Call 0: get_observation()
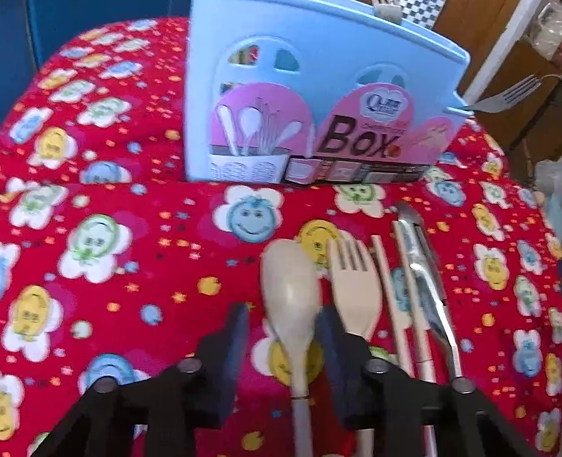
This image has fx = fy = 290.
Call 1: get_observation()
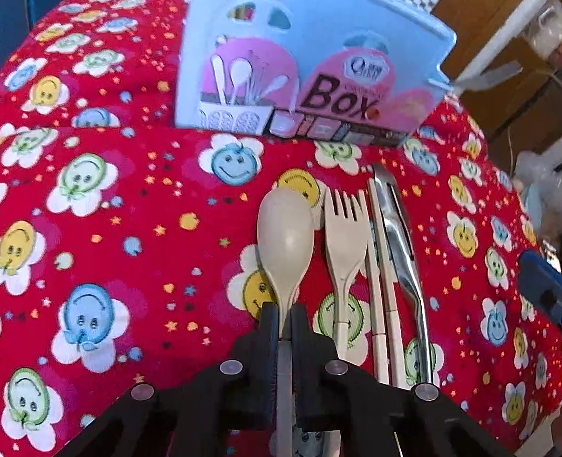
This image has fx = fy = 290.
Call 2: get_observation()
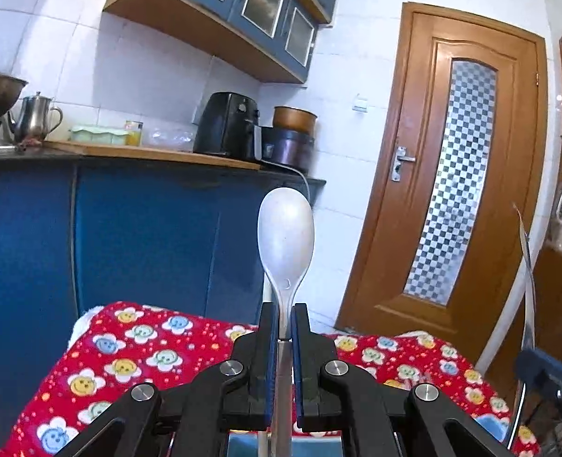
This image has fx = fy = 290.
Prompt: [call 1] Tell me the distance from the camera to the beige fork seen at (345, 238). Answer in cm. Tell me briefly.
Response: About 15.1 cm.

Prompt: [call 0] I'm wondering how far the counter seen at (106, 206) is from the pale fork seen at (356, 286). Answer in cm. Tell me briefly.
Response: ~14.1 cm

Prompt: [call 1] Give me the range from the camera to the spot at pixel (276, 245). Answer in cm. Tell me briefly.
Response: Around 13.2 cm.

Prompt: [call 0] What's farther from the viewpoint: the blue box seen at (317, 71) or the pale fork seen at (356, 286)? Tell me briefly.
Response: The pale fork, by depth.

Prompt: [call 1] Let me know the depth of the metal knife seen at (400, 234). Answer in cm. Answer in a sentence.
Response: The metal knife seen at (400, 234) sits about 16.9 cm away.

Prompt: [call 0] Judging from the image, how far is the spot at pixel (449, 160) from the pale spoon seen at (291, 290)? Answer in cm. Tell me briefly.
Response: Looks like 25.2 cm.

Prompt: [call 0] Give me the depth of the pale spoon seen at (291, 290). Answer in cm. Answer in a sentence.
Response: Its depth is about 12.9 cm.

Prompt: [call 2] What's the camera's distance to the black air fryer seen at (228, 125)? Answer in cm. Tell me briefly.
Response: Roughly 107.9 cm from the viewpoint.

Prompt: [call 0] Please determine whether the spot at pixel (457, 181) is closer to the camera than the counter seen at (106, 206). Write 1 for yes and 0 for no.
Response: 0

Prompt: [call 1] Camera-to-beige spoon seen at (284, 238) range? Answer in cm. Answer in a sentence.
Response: I'd say 13.2 cm.

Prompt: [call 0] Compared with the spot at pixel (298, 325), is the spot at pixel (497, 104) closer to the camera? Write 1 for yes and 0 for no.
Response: 0

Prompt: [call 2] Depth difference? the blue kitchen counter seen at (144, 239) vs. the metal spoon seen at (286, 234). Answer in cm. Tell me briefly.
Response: Around 51.2 cm, I think.

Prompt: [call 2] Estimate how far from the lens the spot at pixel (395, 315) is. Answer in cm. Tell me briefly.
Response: Around 140.2 cm.

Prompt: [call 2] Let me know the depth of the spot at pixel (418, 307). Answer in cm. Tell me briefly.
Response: Somewhere near 134.6 cm.

